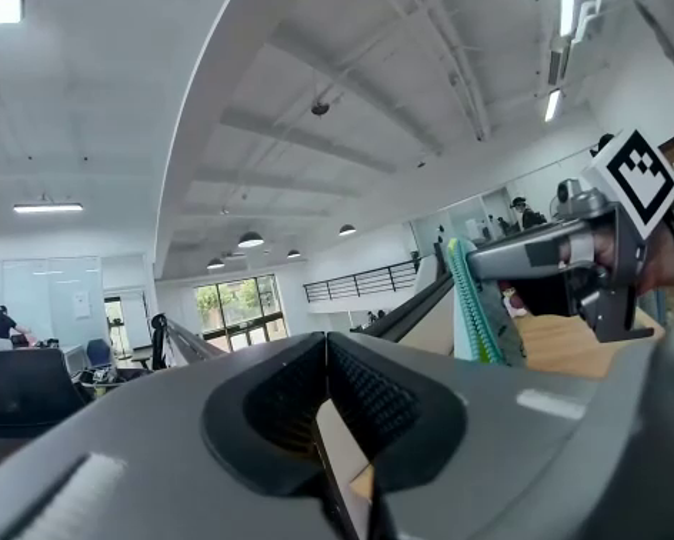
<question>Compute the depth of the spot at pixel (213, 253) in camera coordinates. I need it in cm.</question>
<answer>660.2 centimeters</answer>
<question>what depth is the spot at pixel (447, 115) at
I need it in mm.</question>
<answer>3487 millimeters</answer>
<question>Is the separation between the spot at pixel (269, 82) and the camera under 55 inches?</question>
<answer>Nope</answer>
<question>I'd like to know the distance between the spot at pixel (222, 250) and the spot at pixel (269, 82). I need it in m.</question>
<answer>5.846 meters</answer>
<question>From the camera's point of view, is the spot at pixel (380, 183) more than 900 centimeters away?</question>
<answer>Nope</answer>
